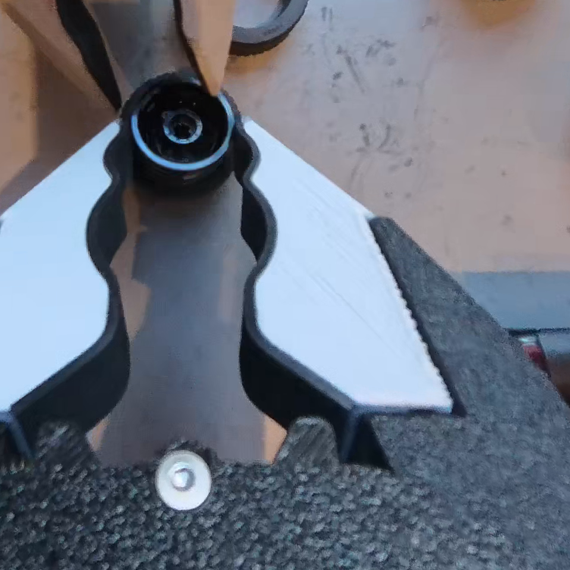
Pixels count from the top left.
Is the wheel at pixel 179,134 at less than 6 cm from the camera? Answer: No.
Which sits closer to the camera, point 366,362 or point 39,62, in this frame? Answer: Point 366,362.
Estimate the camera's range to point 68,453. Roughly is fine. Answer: 6 cm.
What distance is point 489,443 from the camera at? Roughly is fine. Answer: 7 cm.
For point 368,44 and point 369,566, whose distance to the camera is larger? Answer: Point 368,44.
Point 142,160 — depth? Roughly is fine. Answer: 13 cm.
